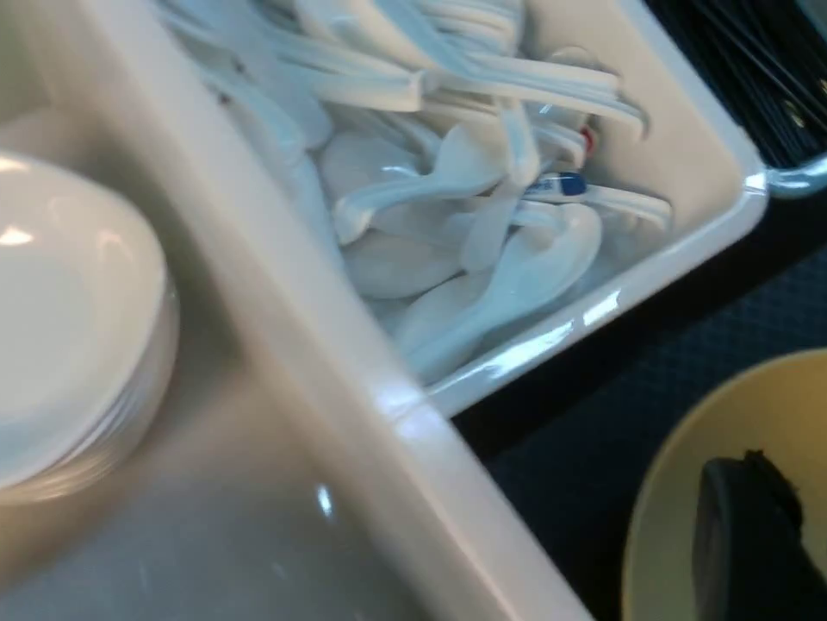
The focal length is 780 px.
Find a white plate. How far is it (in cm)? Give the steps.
Pixel: (60, 253)
Endpoints: (63, 171), (63, 454)
Apparent span = 454 - 171 = 283 px
Actual span ≈ 11.4 cm
Depth = focal length × actual span / apparent span = 780 × 11.4 / 283 = 31.4 cm
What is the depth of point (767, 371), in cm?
35.7
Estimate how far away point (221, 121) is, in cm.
28.3
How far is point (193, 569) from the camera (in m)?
0.35
